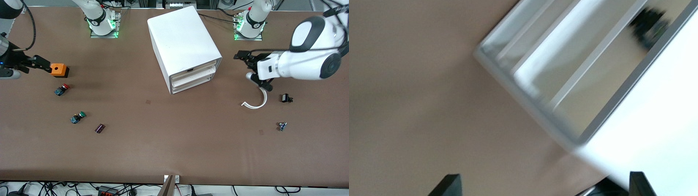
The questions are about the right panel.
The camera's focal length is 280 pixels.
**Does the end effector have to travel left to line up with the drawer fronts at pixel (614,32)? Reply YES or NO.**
NO

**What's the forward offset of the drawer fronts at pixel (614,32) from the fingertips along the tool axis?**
15.8 cm

